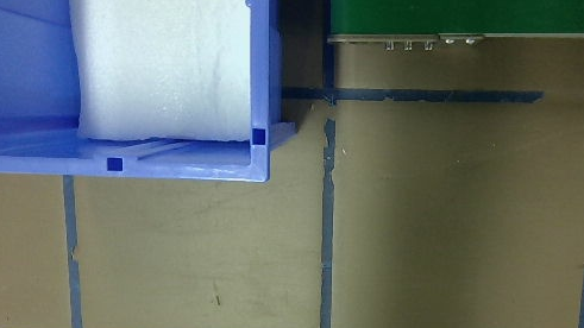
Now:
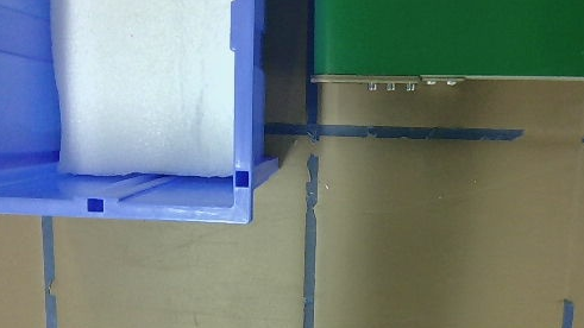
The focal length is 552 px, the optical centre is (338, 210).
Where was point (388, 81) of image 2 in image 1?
[405, 40]
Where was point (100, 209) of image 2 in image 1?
[119, 168]
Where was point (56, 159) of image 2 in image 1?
[76, 125]
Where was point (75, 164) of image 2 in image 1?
[95, 129]
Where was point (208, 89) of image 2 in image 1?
[225, 52]
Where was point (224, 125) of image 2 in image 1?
[241, 88]
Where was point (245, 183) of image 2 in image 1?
[262, 142]
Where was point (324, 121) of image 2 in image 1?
[341, 85]
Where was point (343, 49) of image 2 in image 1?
[359, 7]
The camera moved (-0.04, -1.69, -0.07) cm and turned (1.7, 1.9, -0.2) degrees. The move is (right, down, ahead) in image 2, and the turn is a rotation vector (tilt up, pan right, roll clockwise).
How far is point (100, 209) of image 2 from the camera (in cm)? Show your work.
Same point in image 1: (119, 168)
Lens distortion: small
Corrected for the turn = (119, 168) rotated by (-1.7, -1.9, 0.2) degrees = (98, 183)
Shift in y = 183 − 209 = -26 px
Pixels from centre = 183 − 210 = -27 px
Depth = (focal length × move down − pixels from centre × move ahead) / shift = (552 × (-1.69) − (-27) × (-0.07)) / (-26) = (-932.88 − 1.89) / (-26) = -934.77 / (-26) = 36.0 cm
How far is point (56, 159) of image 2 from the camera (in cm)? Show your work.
Same point in image 1: (76, 125)
Lens distortion: small
Corrected for the turn = (76, 125) rotated by (-1.7, -1.9, 0.2) degrees = (55, 139)
Shift in y = 139 − 159 = -20 px
Pixels from centre = 139 − 210 = -71 px
Depth = (focal length × move down − pixels from centre × move ahead) / shift = (552 × (-1.69) − (-71) × (-0.07)) / (-20) = (-932.88 − 4.97) / (-20) = -937.85 / (-20) = 46.9 cm
